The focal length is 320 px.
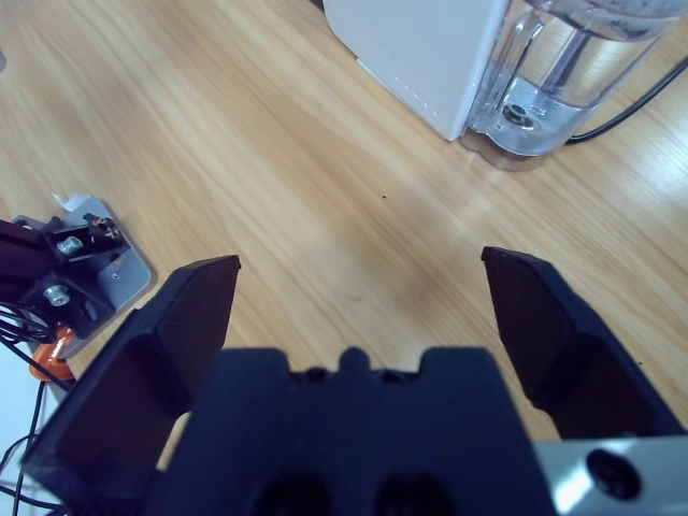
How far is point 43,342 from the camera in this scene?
25.2cm

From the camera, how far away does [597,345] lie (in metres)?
0.073

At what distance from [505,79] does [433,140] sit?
8.7cm

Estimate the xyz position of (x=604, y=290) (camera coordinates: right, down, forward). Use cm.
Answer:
(19.3, 1.4, 24.4)

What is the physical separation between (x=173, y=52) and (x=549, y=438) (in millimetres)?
485

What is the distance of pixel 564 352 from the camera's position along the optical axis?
0.253ft

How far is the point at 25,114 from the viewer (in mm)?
337

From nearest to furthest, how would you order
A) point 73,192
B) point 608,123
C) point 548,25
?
point 548,25, point 608,123, point 73,192

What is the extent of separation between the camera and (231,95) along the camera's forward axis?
312 mm

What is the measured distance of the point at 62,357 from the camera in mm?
269

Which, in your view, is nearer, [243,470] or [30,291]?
[243,470]

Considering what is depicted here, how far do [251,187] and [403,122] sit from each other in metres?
0.151

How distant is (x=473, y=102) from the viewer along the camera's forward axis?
23.2 cm

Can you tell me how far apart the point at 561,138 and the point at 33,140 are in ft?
1.653

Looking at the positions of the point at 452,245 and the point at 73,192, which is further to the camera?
the point at 73,192

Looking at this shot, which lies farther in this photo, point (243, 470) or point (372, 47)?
point (372, 47)

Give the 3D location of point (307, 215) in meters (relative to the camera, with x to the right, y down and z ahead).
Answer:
(-0.039, -0.050, 0.280)

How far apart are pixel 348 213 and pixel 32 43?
45.3 centimetres

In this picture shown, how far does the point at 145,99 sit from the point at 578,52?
370 millimetres

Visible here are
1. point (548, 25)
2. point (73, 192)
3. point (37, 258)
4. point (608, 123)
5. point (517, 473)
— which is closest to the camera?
point (517, 473)

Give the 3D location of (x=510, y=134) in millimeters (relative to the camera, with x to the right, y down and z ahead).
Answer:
(116, -102, 235)

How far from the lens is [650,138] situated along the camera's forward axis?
0.263 meters

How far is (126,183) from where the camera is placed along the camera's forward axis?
0.999 ft
